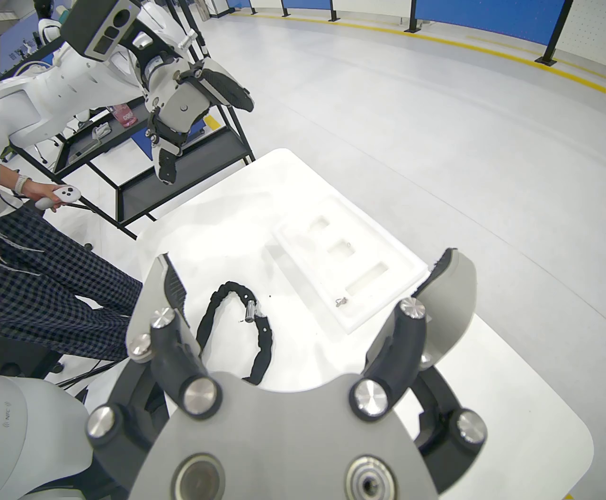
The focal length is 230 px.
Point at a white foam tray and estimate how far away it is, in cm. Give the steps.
Location: (348, 257)
Edges: (309, 281), (382, 227)
Apparent size = sqrt((382 - 309)**2 + (281 - 227)**2) = 91 px
Actual size ~ 20.5 cm
Distance from the camera = focal length * actual size / apparent size = 230 * 20.5 / 91 = 51.8 cm
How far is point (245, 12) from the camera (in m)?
4.31
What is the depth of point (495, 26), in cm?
165.4
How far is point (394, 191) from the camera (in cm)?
130.1
